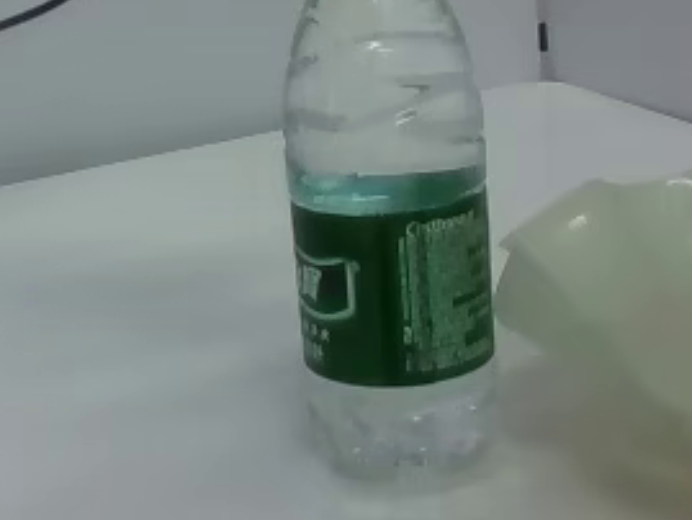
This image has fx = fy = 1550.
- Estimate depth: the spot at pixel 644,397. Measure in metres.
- That's 0.424 m.
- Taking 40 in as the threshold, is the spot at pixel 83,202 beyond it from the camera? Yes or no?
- No
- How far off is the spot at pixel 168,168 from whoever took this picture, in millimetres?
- The spot at pixel 168,168 sits about 849 mm away.
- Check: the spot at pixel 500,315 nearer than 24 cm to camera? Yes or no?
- No
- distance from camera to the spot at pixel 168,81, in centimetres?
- Maybe 88.7 cm.
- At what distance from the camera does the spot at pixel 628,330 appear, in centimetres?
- Close to 53.9 cm.
